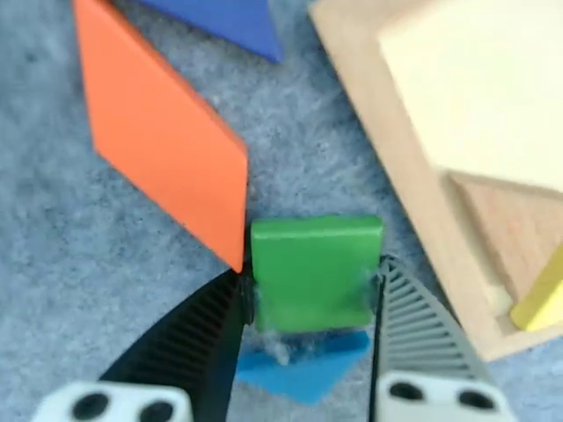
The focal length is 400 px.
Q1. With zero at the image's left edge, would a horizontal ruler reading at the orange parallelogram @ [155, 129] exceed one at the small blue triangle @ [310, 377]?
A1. No

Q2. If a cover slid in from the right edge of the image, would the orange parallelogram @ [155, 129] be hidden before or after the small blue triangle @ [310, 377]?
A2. After

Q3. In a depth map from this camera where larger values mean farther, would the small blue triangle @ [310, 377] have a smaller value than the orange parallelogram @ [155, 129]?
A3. No

